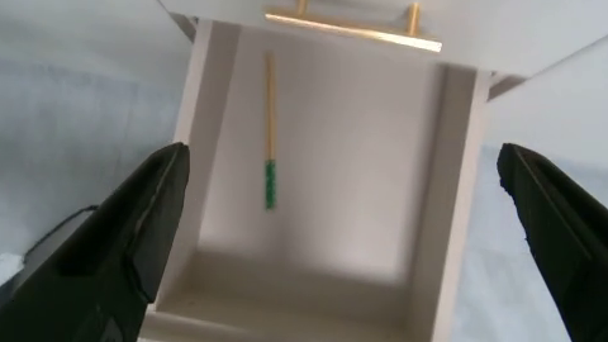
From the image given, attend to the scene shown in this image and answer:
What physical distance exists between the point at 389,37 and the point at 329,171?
30.3 centimetres

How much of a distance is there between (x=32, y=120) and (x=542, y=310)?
1.303m

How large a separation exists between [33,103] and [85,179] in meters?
0.216

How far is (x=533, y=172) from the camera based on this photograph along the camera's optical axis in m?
0.107

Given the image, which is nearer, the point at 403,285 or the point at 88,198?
the point at 403,285

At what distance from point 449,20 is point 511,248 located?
2.632 feet

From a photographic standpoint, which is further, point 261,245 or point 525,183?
point 261,245

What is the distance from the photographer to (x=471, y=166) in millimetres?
486

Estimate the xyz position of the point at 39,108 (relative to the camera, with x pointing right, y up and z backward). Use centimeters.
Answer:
(-61.7, 14.7, -98.1)

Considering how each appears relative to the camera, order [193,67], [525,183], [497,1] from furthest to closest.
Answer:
[193,67]
[497,1]
[525,183]

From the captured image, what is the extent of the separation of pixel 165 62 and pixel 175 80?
117mm

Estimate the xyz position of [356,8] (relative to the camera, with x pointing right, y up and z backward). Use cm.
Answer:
(4.7, 14.6, -36.6)

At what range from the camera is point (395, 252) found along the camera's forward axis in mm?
613

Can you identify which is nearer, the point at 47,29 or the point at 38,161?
the point at 47,29

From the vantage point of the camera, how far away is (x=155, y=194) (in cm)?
10.1

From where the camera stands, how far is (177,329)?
0.485 metres

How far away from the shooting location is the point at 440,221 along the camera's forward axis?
1.735ft

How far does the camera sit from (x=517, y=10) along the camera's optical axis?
324 mm

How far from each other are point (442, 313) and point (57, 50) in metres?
0.714

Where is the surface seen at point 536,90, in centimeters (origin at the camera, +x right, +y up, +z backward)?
(30.7, 10.7, -53.6)

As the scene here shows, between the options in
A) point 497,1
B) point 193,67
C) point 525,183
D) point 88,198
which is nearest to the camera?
point 525,183

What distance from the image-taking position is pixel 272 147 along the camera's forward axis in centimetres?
62.2

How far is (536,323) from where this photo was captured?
1001 millimetres
